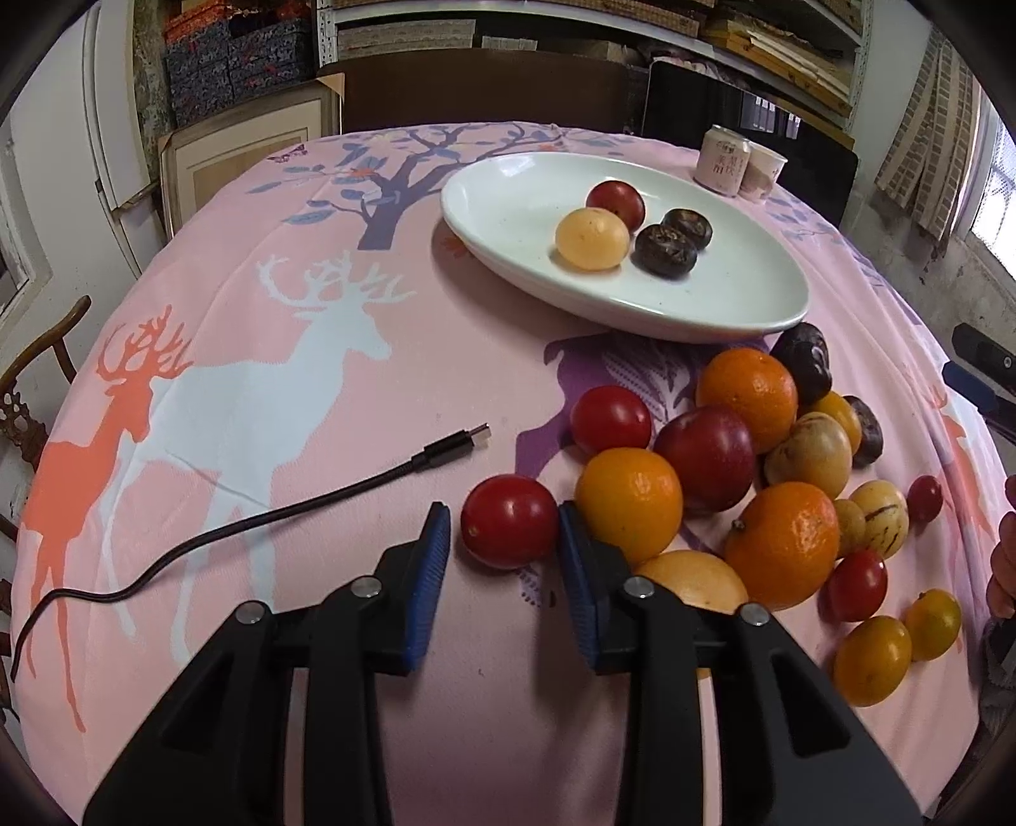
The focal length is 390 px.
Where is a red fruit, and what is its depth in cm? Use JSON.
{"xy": [707, 443], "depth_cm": 11.6}
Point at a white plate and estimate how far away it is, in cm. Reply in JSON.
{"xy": [746, 288], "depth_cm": 22.2}
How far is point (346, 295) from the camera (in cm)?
19.6
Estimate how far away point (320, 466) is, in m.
0.13
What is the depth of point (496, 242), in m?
0.23
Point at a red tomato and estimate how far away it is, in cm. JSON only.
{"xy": [509, 514], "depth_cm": 10.7}
